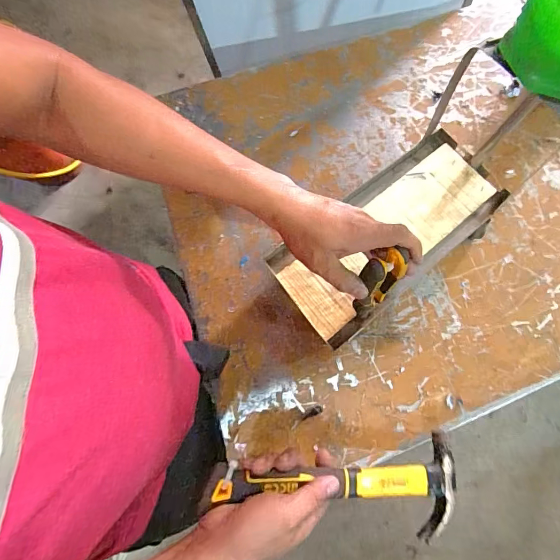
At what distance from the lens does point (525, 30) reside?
11.87 inches

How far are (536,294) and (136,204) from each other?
4.732 ft

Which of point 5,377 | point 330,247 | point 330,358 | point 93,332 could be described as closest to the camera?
point 5,377

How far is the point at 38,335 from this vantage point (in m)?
0.287

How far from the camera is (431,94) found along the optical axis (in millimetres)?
680

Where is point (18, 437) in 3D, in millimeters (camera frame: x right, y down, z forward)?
(-151, 89, 276)

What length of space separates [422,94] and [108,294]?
0.668 m

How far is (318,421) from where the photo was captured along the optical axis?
24.12 inches

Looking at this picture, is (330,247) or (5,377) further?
(330,247)

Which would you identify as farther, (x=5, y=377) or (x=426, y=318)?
(x=426, y=318)

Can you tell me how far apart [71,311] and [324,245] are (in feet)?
0.684

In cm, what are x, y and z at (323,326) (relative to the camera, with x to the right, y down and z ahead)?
(6.7, 6.0, 54.2)

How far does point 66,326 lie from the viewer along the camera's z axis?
308mm

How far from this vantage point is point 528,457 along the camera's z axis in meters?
1.204

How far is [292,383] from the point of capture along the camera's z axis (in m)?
0.630

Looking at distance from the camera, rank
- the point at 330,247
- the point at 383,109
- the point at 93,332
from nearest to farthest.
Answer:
1. the point at 93,332
2. the point at 330,247
3. the point at 383,109

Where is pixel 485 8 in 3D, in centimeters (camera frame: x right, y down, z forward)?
(47.5, -62.6, 71.1)

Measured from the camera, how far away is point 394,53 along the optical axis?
714 mm

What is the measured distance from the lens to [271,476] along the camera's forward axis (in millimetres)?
428

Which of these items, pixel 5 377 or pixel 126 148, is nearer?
pixel 5 377

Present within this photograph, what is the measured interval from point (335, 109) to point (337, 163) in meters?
0.121

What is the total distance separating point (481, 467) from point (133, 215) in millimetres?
1527

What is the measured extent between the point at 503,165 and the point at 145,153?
623mm
